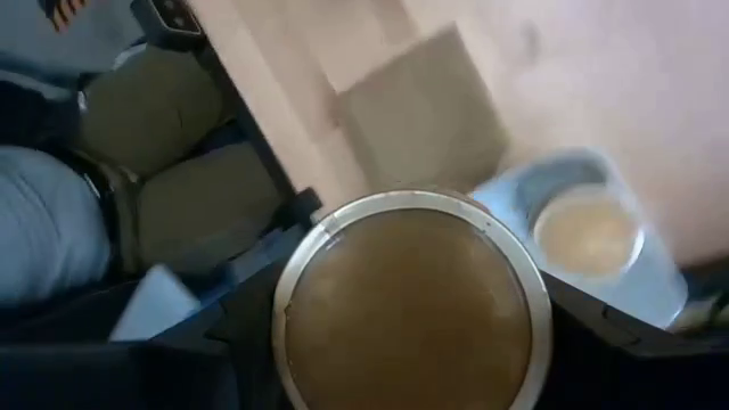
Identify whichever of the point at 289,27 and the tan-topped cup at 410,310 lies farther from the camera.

the point at 289,27

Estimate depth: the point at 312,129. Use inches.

roughly 14.6 inches

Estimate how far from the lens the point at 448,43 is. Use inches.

roughly 11.8 inches

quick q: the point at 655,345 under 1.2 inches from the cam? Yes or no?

no

